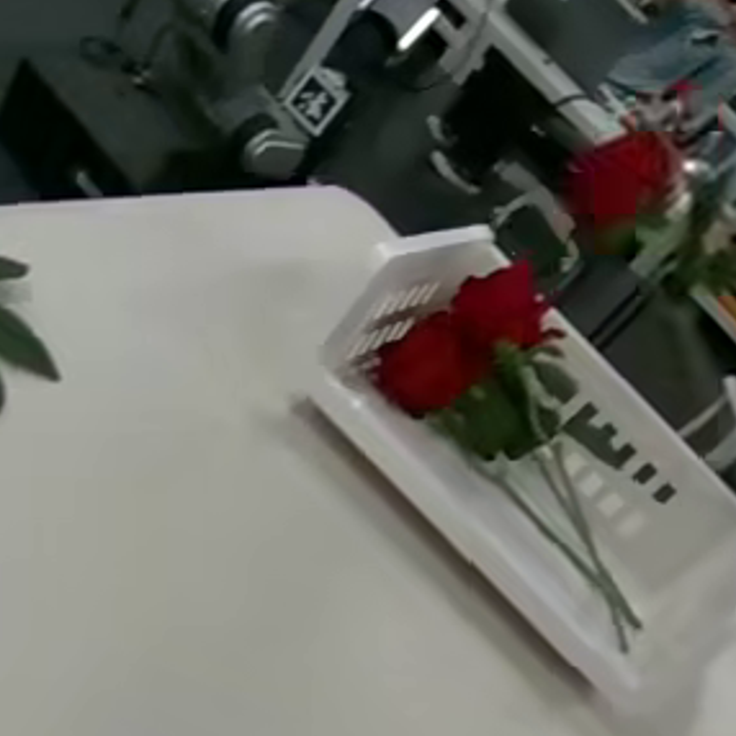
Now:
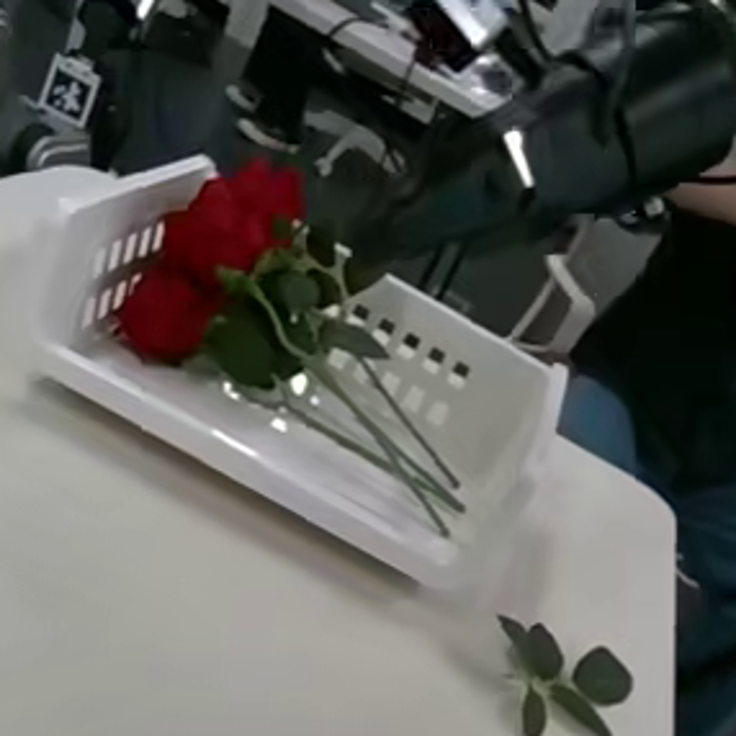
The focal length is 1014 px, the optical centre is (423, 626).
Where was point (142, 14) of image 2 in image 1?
[404, 46]
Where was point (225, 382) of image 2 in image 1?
[454, 445]
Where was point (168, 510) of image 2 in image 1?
[392, 561]
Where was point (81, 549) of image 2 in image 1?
[318, 582]
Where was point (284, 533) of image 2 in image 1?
[486, 610]
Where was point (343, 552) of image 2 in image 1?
[533, 641]
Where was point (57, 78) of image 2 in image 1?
[309, 84]
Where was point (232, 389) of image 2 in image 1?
[460, 454]
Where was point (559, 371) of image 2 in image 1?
out of view
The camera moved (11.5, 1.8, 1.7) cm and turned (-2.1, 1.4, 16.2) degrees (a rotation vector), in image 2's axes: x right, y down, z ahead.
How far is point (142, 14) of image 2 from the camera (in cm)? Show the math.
In image 1: (404, 46)
Lens distortion: too large to triangulate
Estimated depth: about 179.0 cm
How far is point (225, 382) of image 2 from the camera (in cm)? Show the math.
In image 1: (454, 445)
Lens distortion: small
Without the rotation = (454, 445) rotated by (2.1, -1.4, -16.2) degrees = (372, 409)
Parallax in x = 372 - 225 = 147 px
Pixels from centre = 372 - 423 = -51 px
Depth = (focal length * move right - pixels from centre * move ahead) / parallax = (1014 * 11.5 - (-51) * 1.7) / 147 = (11661 - (-86.7)) / 147 = 11747.7 / 147 = 79.9 cm
